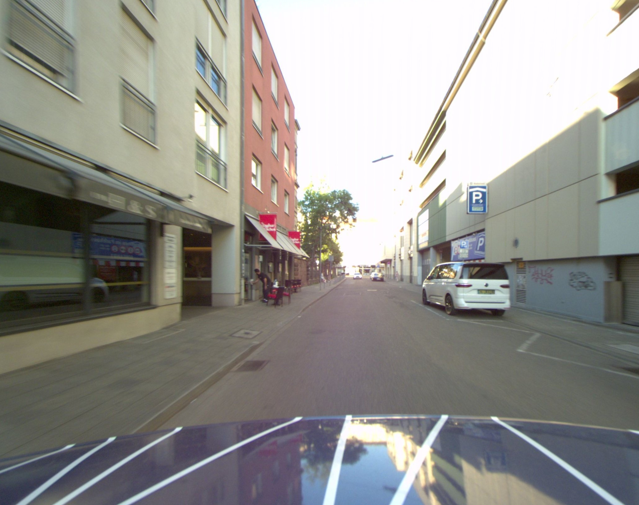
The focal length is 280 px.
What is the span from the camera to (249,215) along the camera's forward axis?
40.7 feet

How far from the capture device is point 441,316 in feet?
32.3

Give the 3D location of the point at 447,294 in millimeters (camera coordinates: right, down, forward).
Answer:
(4561, 1483, 9539)

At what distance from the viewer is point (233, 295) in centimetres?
1075

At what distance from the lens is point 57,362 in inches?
183

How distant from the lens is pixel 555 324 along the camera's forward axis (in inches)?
313

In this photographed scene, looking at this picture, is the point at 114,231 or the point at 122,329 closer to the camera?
the point at 122,329

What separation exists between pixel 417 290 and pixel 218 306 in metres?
18.3

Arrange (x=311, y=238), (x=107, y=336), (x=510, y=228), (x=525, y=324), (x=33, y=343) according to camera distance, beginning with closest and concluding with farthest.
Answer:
(x=33, y=343) < (x=107, y=336) < (x=525, y=324) < (x=510, y=228) < (x=311, y=238)

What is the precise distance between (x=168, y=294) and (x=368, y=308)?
754 centimetres

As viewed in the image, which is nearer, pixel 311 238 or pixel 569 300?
pixel 569 300

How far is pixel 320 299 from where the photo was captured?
1653 cm

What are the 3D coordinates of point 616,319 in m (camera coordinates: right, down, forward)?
(8.61, 1.90, 7.19)

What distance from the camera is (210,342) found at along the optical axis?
6610mm

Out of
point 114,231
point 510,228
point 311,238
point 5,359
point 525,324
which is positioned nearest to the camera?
point 5,359

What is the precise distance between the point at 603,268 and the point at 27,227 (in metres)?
15.4

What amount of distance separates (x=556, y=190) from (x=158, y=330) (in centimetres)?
1291

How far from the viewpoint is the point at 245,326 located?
844cm

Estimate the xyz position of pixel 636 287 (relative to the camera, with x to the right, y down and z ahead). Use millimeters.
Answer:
(8900, 959, 6971)

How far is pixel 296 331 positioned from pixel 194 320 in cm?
309

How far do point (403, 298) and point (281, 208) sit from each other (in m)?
9.10

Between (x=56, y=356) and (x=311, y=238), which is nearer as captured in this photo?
(x=56, y=356)

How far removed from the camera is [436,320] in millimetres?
8953
